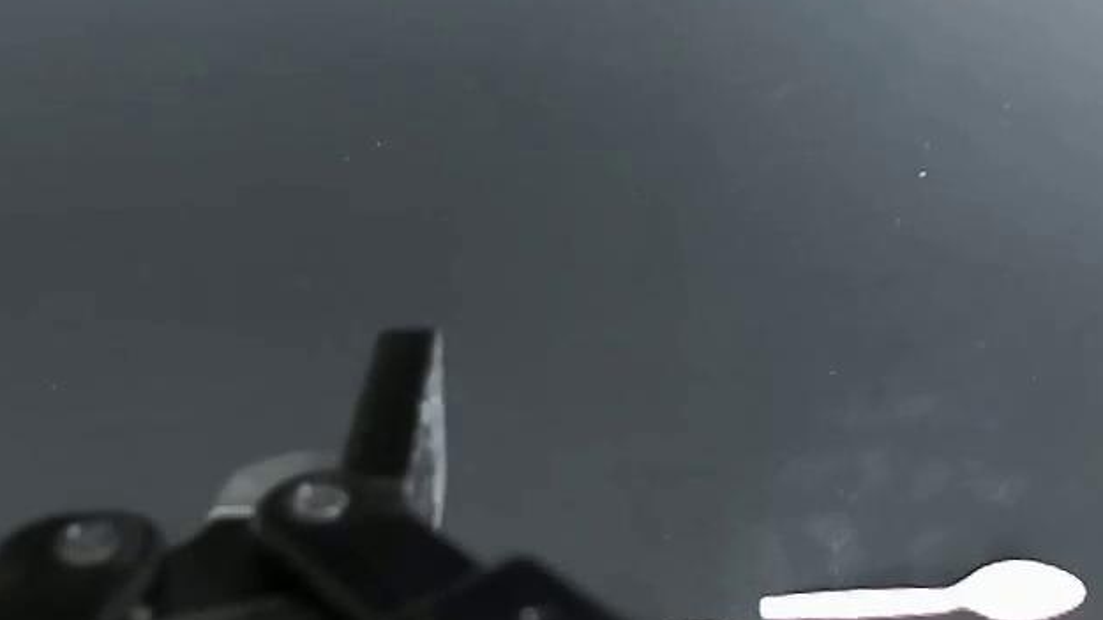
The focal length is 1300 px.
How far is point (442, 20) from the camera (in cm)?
51.3
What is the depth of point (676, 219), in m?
0.543
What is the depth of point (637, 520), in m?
0.597
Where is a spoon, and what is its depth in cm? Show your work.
Position in the image: (1013, 589)
Opposite edges: (805, 591), (1084, 591)
Span in the image = 1084 - 805 = 279 px
Actual span ≈ 13.1 cm
Distance from the camera = focal length * actual span / span in the image = 1300 * 13.1 / 279 = 61.0 cm
